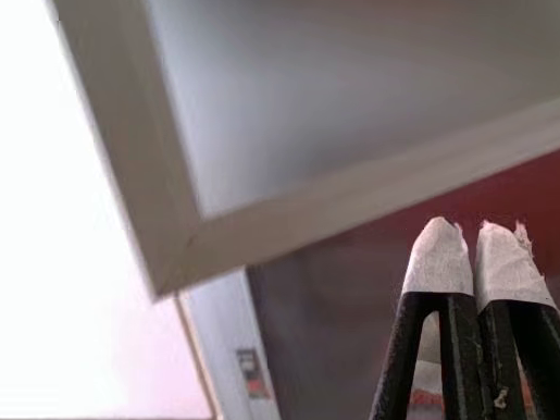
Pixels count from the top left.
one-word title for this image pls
Gripper
What's the range from the camera to the spot at pixel (554,10)? Use a full sentence.
In camera coordinates, the spot at pixel (554,10) has a depth of 0.362 m.
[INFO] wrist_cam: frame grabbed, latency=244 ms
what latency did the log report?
244 ms
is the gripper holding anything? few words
Nothing visible between the fingers
Is the spot at pixel (489,103) at less than 0.2 m from the camera? Return a boolean.
False
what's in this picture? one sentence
A tilted, blurry close-up of a pale-framed grey panel next to a dark reddish surface and a bright white area, with black gripper fingers with white-wrapped tips at the lower right.
the spot at pixel (100,32) vs the point located at (472,44), which is further away
Use a full sentence.
As for the spot at pixel (100,32) and the point located at (472,44), the farther away is the point located at (472,44).
